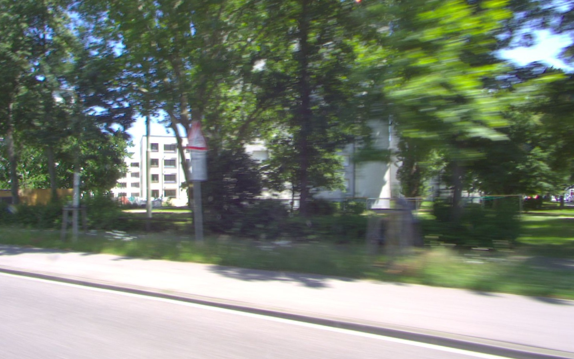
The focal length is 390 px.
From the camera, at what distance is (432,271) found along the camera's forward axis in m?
7.11

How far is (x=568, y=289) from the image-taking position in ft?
20.5

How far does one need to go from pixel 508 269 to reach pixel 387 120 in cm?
329

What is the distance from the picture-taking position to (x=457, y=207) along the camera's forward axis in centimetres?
1172

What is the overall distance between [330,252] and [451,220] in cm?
604

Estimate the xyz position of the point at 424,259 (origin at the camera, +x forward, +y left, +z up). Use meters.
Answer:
(8.20, -2.76, -1.56)

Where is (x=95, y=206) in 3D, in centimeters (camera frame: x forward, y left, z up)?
(1825, 927, -126)

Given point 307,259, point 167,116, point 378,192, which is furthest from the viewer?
point 378,192

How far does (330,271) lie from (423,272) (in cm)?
165

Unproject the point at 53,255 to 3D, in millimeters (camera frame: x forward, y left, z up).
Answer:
(9847, 6208, -1942)

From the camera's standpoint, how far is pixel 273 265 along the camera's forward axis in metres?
8.05

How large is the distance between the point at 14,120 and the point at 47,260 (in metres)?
12.6

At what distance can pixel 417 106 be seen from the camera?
23.9 ft

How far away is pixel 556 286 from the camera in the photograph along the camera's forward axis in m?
6.31

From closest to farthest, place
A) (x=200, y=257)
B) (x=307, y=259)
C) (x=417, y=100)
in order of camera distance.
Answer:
1. (x=417, y=100)
2. (x=307, y=259)
3. (x=200, y=257)

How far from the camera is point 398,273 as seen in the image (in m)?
7.16

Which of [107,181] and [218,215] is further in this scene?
[107,181]

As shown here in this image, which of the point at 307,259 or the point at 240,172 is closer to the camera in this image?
the point at 307,259

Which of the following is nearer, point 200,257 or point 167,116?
point 200,257

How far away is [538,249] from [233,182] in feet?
31.9

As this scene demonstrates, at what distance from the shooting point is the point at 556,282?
6559 millimetres

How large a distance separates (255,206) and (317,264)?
673 centimetres

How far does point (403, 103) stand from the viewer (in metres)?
6.69
